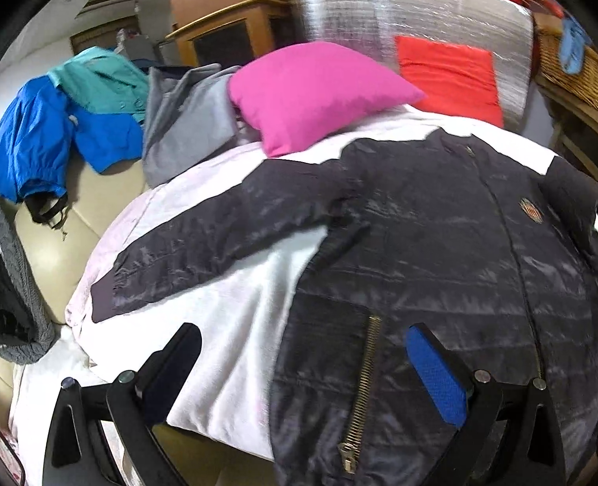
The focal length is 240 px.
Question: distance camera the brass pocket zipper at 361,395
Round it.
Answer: 0.16 m

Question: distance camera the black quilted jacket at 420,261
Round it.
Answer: 0.24 m

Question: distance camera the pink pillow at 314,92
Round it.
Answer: 0.43 m

